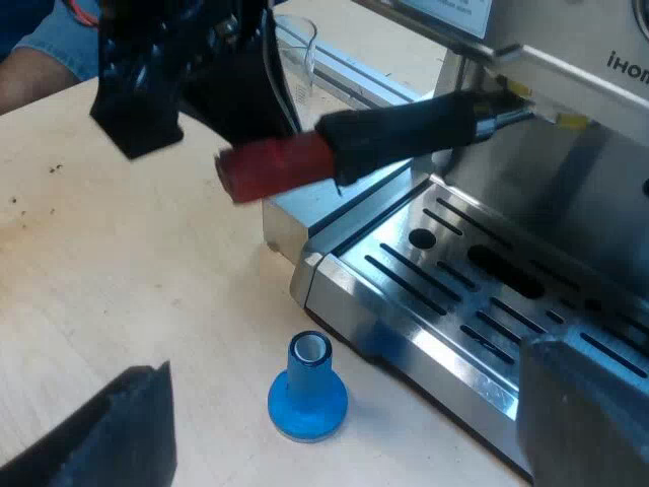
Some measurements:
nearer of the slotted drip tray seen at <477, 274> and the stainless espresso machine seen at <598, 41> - The stainless espresso machine.
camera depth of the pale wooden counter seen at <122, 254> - 48.1 centimeters.
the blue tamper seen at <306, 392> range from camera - 36.1 centimeters.
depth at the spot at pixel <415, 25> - 27.8 centimeters.
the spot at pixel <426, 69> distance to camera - 68.7 centimeters.
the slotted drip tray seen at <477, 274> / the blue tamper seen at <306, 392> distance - 13.8 centimeters.
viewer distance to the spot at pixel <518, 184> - 42.4 centimeters.
